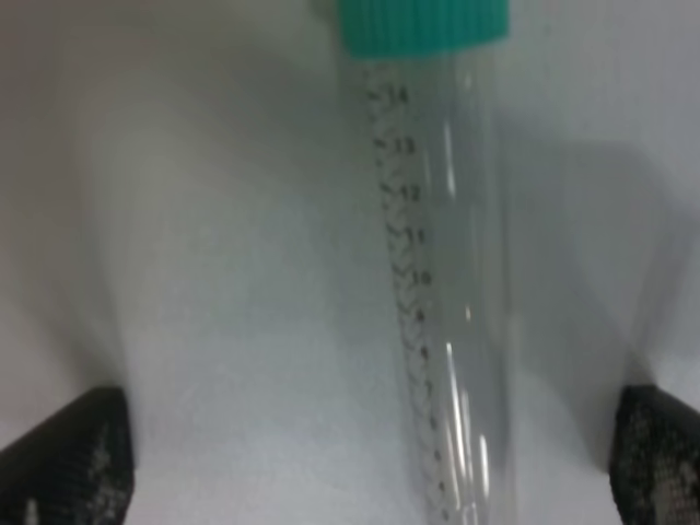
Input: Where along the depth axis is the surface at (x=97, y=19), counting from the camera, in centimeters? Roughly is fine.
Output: 10 centimeters
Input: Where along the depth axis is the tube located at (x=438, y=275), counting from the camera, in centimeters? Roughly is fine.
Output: 11 centimeters
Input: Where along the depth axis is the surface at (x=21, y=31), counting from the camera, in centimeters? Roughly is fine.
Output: 10 centimeters
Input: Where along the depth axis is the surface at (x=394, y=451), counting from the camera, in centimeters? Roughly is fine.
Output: 12 centimeters
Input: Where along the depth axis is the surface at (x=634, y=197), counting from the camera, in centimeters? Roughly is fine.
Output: 11 centimeters
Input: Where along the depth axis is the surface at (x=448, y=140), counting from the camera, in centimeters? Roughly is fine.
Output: 10 centimeters
